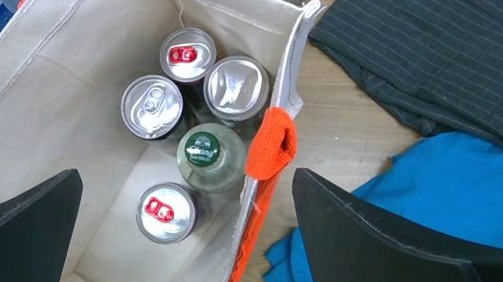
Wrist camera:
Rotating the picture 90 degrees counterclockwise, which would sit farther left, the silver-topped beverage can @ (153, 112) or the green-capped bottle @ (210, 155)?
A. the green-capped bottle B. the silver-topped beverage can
B. the silver-topped beverage can
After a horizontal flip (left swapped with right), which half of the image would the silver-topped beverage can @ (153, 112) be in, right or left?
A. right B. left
A. right
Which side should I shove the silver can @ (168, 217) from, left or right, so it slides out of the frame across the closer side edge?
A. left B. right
B. right
